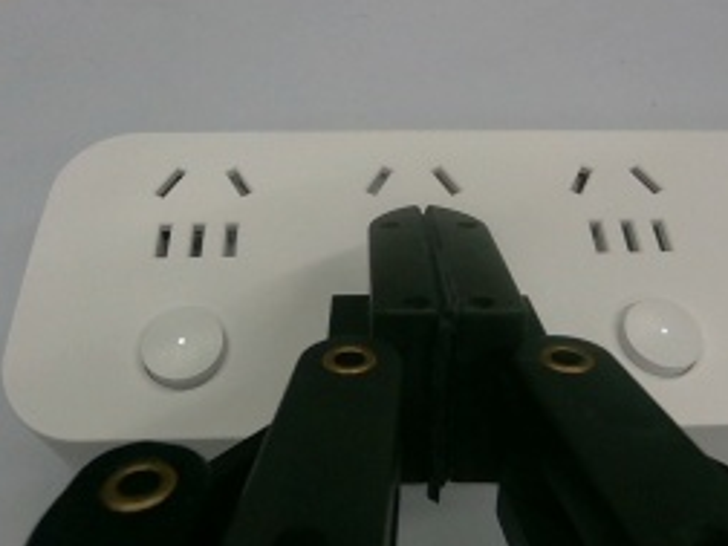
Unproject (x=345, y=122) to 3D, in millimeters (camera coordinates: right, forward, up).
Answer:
(-5, 184, 44)

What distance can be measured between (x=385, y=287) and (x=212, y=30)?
0.155 m

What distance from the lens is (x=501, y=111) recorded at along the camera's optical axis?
188mm

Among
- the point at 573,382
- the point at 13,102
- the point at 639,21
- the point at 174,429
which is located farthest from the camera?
the point at 639,21

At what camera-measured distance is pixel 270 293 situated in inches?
4.51

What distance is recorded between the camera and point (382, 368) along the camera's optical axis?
0.246 ft

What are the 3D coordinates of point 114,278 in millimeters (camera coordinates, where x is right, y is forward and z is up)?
(-46, 116, -1)

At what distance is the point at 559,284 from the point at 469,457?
4.4 cm

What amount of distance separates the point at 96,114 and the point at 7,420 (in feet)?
0.307

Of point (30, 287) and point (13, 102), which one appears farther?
point (13, 102)

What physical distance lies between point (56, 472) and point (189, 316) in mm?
50

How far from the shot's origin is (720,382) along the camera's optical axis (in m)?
0.106

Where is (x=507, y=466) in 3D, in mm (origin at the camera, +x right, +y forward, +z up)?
(19, 82, -26)

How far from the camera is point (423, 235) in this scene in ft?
0.325

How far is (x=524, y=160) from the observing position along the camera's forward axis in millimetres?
133

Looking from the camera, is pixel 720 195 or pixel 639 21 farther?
pixel 639 21

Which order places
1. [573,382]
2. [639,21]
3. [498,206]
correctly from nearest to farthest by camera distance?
[573,382] < [498,206] < [639,21]

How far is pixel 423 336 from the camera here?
0.266ft

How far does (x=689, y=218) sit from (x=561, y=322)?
3.8 cm

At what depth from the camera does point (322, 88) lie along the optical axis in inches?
7.56

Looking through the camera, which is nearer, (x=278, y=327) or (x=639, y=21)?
(x=278, y=327)

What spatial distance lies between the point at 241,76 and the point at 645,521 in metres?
0.175

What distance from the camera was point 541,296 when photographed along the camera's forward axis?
0.377ft
